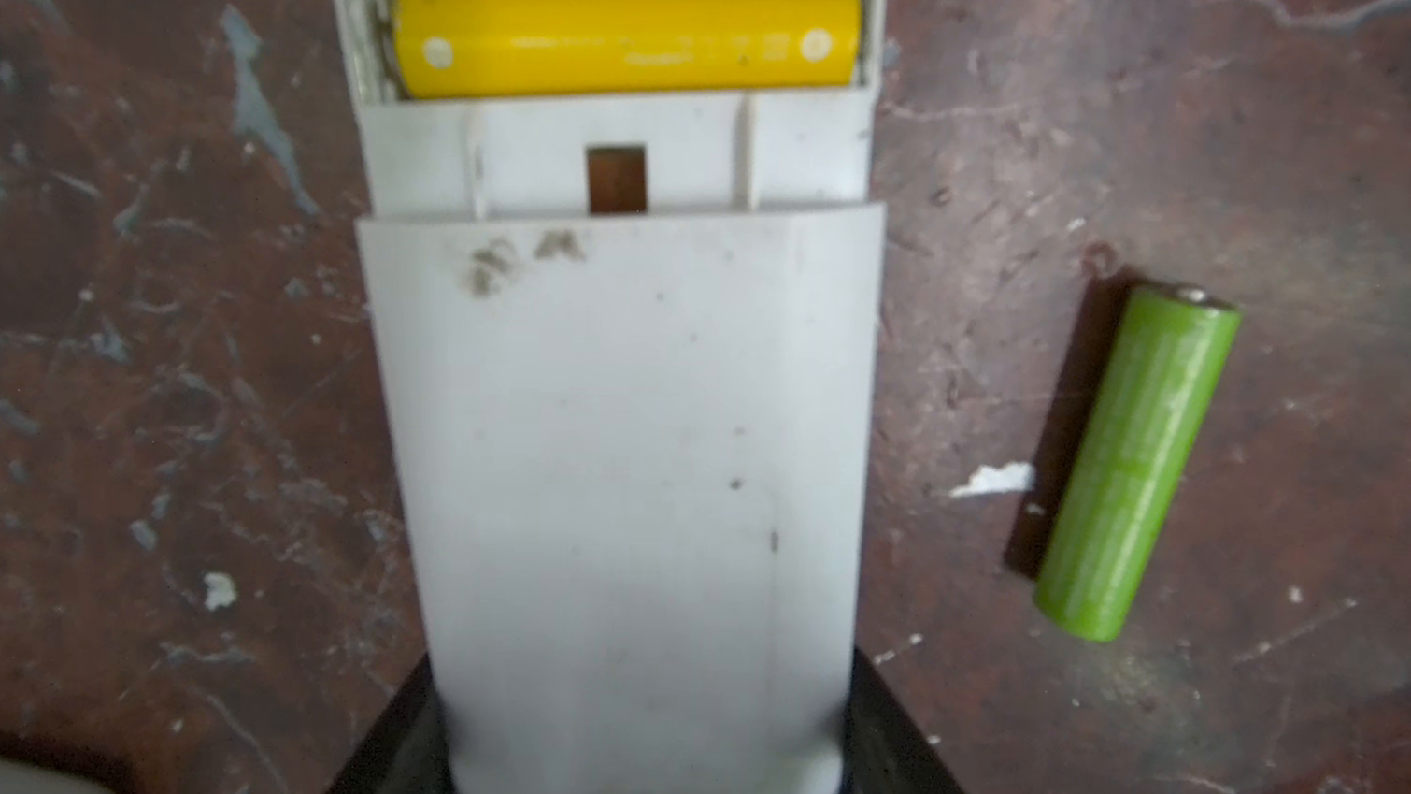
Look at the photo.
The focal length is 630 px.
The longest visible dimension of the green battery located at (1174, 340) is 4.3cm.
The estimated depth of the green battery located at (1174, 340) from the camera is 7.1cm.
